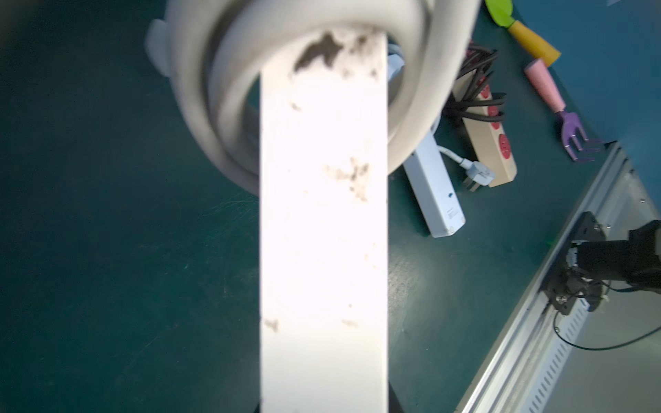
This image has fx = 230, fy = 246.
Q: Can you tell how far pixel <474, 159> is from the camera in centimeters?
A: 37.2 centimeters
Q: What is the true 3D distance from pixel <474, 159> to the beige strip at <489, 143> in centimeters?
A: 3.7 centimeters
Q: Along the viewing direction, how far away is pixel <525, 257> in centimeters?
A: 38.9 centimeters
